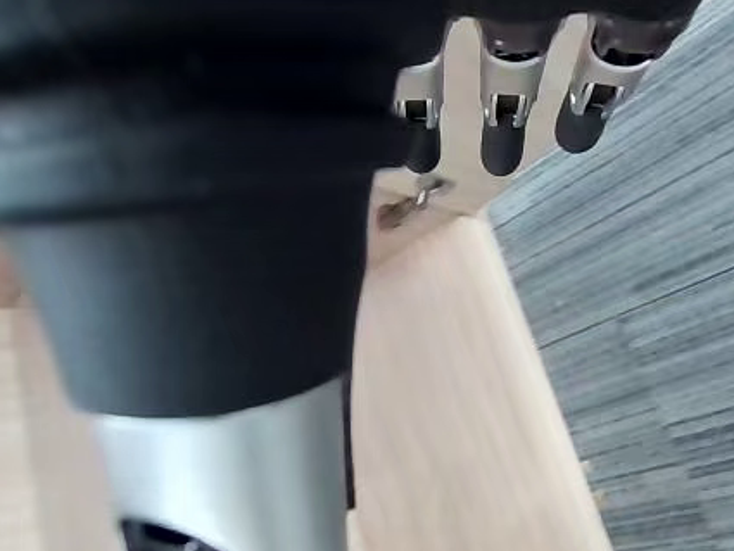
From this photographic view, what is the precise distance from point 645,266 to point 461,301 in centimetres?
22.0

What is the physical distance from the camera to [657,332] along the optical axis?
0.567 meters

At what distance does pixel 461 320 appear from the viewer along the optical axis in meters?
0.635

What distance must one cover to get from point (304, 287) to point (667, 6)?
0.072 m

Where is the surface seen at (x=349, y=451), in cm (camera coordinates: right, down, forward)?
(-0.2, 2.4, 7.2)

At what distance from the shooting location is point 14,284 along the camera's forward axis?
1.809 feet

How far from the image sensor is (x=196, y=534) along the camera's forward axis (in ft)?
0.203

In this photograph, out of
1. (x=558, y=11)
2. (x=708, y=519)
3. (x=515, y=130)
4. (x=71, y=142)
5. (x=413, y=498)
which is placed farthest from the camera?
(x=413, y=498)

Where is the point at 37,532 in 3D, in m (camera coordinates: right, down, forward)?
(-0.313, 0.246, 0.519)

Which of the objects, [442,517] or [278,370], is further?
[442,517]

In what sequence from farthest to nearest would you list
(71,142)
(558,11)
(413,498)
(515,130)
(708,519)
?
(413,498), (708,519), (515,130), (558,11), (71,142)

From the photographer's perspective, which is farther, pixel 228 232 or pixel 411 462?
pixel 411 462

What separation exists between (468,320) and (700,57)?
396 mm

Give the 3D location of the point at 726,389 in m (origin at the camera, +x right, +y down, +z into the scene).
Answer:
(0.382, 0.121, 0.513)

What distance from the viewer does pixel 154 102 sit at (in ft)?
0.172

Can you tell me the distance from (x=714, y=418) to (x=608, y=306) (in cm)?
16.6

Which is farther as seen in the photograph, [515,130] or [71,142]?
[515,130]

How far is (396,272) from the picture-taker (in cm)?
70.7

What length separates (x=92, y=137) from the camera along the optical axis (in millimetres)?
53

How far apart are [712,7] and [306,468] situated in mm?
696

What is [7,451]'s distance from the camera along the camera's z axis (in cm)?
53.6

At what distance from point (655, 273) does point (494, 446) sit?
27.5 centimetres

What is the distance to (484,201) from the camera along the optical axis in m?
0.681
